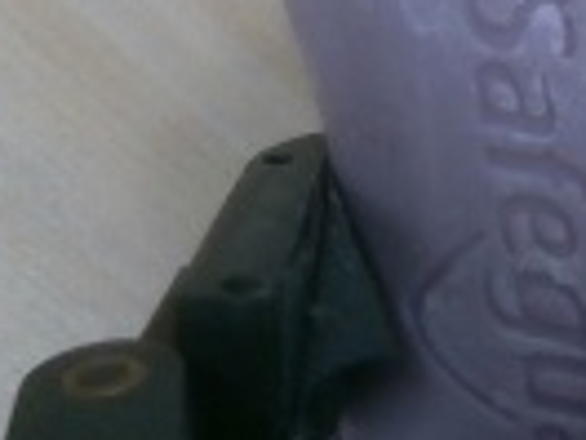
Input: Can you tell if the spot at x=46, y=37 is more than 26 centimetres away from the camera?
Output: Nope
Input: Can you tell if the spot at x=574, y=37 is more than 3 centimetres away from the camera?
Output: Yep
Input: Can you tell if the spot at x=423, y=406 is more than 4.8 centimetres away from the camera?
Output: Yep
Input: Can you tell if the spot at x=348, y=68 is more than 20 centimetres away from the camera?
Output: Nope
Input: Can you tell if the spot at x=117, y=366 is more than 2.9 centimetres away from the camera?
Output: Yep
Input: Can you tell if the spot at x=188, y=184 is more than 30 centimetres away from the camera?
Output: Nope
